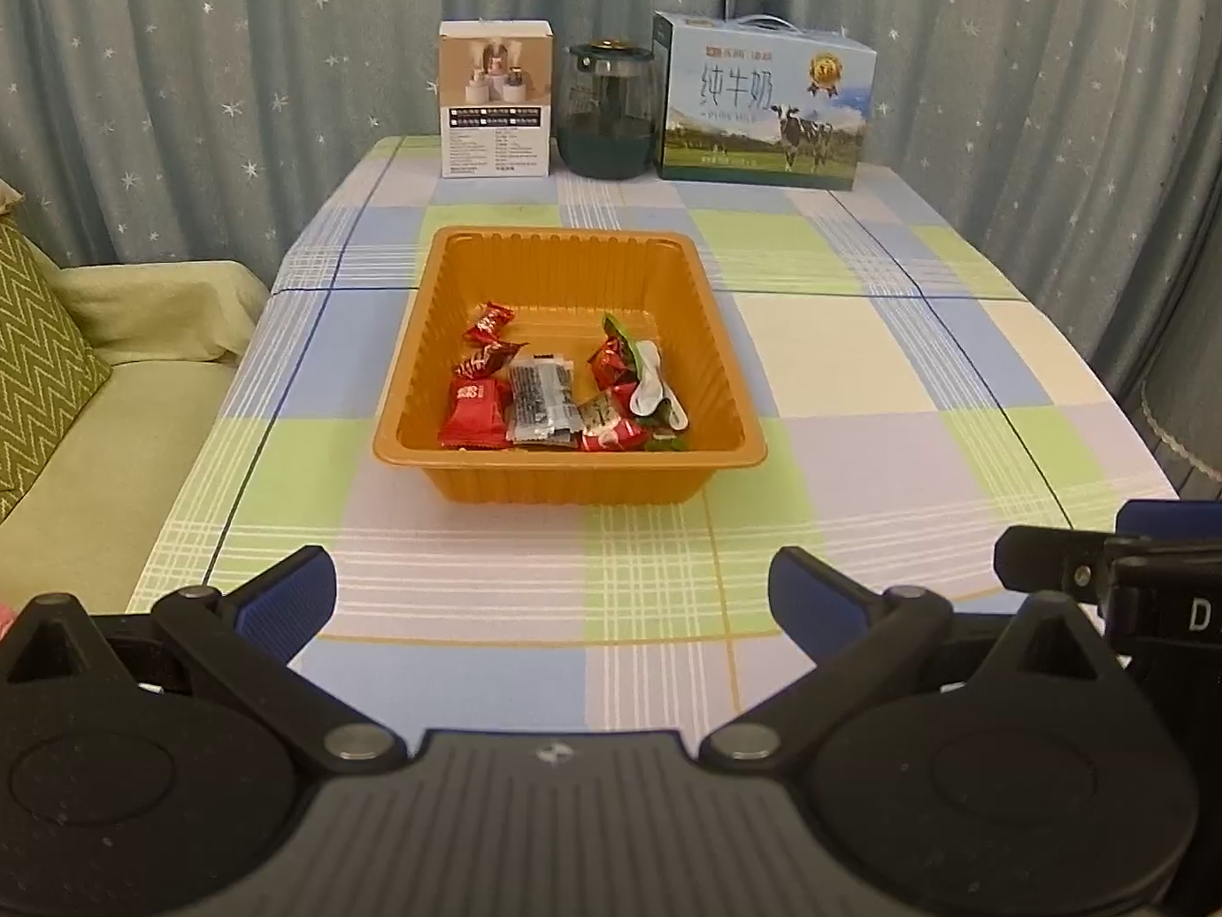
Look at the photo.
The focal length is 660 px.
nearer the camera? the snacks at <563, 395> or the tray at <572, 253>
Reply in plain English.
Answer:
The snacks is closer to the camera.
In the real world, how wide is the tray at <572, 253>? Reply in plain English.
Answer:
About 21.7 cm, judging by the image.
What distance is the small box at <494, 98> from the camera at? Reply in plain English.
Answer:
Close to 72.9 cm.
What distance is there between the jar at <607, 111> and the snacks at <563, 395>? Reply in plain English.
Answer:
My estimate is 45.8 cm.
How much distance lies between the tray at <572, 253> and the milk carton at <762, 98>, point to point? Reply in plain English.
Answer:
approx 39.7 cm
